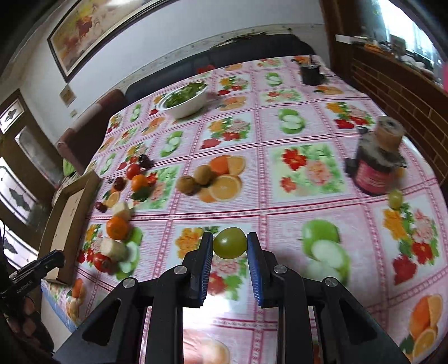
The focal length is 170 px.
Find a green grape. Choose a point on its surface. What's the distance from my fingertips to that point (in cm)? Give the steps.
Where the fingertips would meet: pixel (230, 240), depth ≈ 12.9 cm
Green grape: pixel (231, 242), depth ≈ 11.0 cm
Ahead = object depth - fingertip depth = 11.0 - 12.9 = -1.9 cm
Right of the fingertips ≈ 0.1 cm
Down from the fingertips ≈ -0.4 cm
Total distance = √(ahead² + right² + down²) = √((-1.9)² + 0.1² + (-0.4)²) = 1.9 cm
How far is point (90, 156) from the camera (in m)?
1.148
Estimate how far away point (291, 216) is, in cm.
17.7
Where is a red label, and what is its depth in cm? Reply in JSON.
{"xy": [374, 181], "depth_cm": 13.7}
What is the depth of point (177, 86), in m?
0.505
